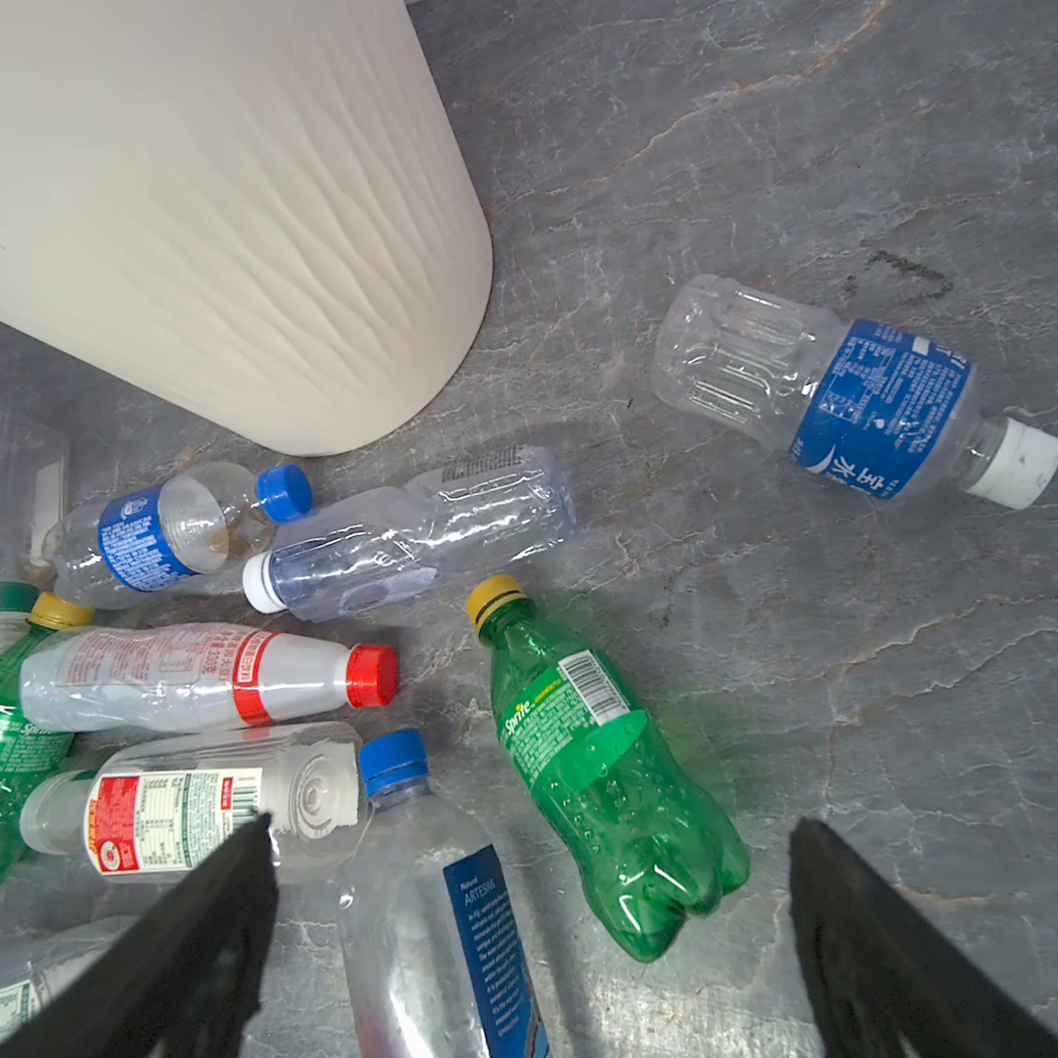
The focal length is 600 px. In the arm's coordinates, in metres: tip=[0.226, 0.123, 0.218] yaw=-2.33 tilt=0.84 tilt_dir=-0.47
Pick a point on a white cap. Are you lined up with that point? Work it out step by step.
White cap: at (1028, 457)
Where the gripper would land if lowered straight down: (642, 780)
Gap right in the image ≈ 0.155 m
Gap up in the image ≈ 0.110 m
Image right, in the arm's axes = (cos(yaw), sin(yaw)) = (cos(-2.33), sin(-2.33)) = (-0.688, -0.725)
Image up, in the arm's axes = (-sin(yaw), cos(yaw)) = (0.725, -0.688)
Move = gap right · image right + gap up · image up = 0.155 · (-0.688, -0.725) + 0.110 · (0.725, -0.688) = (-0.027, -0.188) m
Target = tip + move = (0.226, 0.123) + (-0.027, -0.188) = (0.199, -0.065) m
Distance to move = √((-0.027)² + (-0.188)²) = 0.190 m
Lined up (within 0.02 m)? 0.190 ≥ 0.02, so no
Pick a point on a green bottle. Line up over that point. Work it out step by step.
Green bottle: at (654, 842)
Where the gripper would land if lowered straight down: (642, 780)
Gap right in the image ≈ 0.004 m
Gap up in the image ≈ -0.018 m
Image right, in the arm's axes = (cos(yaw), sin(yaw)) = (cos(-2.33), sin(-2.33)) = (-0.688, -0.725)
Image up, in the arm's axes = (-sin(yaw), cos(yaw)) = (0.725, -0.688)
Move = gap right · image right + gap up · image up = 0.004 · (-0.688, -0.725) + (-0.018) · (0.725, -0.688) = (-0.016, 0.009) m
Target = tip + move = (0.226, 0.123) + (-0.016, 0.009) = (0.210, 0.132) m
Distance to move = √((-0.016)² + 0.009²) = 0.018 m
Lined up already (within 0.02 m)? 0.018 < 0.02, so yes
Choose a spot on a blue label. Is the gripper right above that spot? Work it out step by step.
Blue label: at (891, 387)
Where the gripper would land if lowered straight down: (642, 780)
Gap right in the image ≈ 0.108 m
Gap up in the image ≈ 0.137 m
Image right, in the arm's axes = (cos(yaw), sin(yaw)) = (cos(-2.33), sin(-2.33)) = (-0.688, -0.725)
Image up, in the arm's axes = (-sin(yaw), cos(yaw)) = (0.725, -0.688)
Move = gap right · image right + gap up · image up = 0.108 · (-0.688, -0.725) + 0.137 · (0.725, -0.688) = (0.025, -0.173) m
Target = tip + move = (0.226, 0.123) + (0.025, -0.173) = (0.251, -0.050) m
Distance to move = √(0.025² + (-0.173)²) = 0.175 m
Lined up (within 0.02 m)? 0.175 ≥ 0.02, so no
